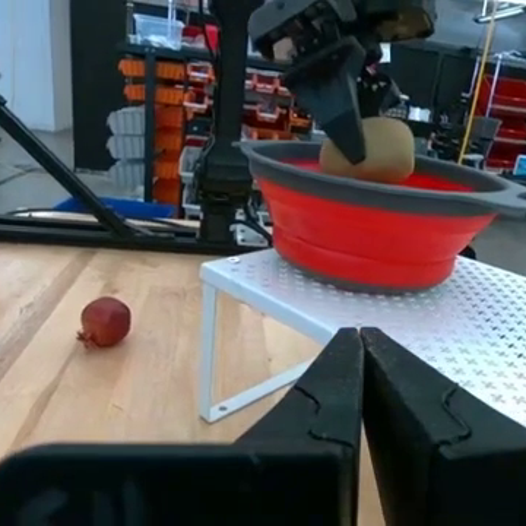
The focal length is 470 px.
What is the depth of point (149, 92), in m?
2.463
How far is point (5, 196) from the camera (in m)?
3.340
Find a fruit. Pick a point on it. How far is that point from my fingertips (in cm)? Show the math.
Where the fingertips would meet: at (356, 345), depth ≈ 10.9 cm
Fruit: at (105, 314), depth ≈ 45.9 cm
Forward = object depth - fingertip depth = 45.9 - 10.9 = 35.0 cm
Right of the fingertips ≈ -21.0 cm
Down from the fingertips ≈ 3.0 cm
Total distance = √(forward² + right² + down²) = √(35.0² + (-21.0)² + 3.0²) = 40.9 cm
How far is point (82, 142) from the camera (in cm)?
405.9
